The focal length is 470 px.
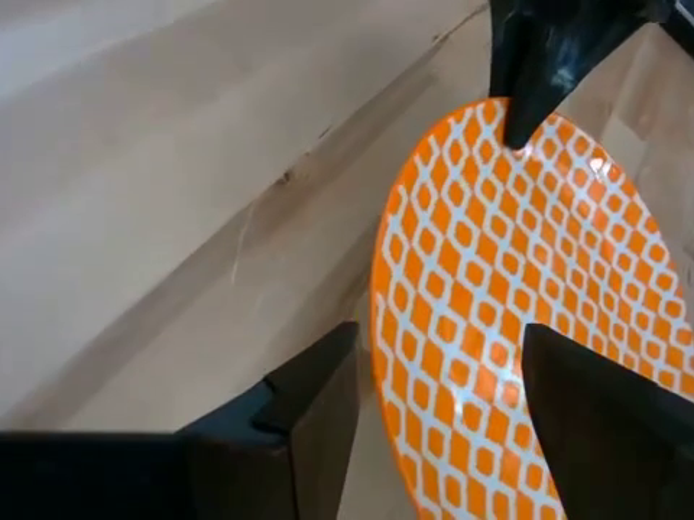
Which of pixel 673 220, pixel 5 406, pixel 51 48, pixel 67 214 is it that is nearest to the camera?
pixel 5 406

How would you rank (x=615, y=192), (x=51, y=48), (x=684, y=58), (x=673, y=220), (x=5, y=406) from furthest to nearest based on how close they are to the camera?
1. (x=684, y=58)
2. (x=673, y=220)
3. (x=615, y=192)
4. (x=51, y=48)
5. (x=5, y=406)

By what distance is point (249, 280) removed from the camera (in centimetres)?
18.9

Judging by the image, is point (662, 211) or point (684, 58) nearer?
point (662, 211)

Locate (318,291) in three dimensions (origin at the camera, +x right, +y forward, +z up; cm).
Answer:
(-1.1, 19.8, -1.3)

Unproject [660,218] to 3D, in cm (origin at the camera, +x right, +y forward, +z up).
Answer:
(22.7, 32.0, 3.0)

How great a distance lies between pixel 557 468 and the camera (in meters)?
0.082

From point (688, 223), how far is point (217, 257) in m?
0.343

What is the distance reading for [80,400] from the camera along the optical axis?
0.498 ft

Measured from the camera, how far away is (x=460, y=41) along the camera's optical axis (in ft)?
1.073

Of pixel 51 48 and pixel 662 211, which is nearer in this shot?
pixel 51 48

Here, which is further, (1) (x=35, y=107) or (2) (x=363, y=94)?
(2) (x=363, y=94)

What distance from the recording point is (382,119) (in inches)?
10.22

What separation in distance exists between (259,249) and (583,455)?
0.150m

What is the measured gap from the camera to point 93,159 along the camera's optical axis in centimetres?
19.0

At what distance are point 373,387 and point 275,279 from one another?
59 mm

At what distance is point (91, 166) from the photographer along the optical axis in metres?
0.188

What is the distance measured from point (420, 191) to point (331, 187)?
62 millimetres

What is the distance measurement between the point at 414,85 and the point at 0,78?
200mm

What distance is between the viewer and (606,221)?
233 millimetres

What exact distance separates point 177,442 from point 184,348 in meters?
0.141

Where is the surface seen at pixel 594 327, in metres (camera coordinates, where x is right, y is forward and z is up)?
(0.121, 0.217, -0.033)

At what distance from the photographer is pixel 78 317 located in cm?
16.2
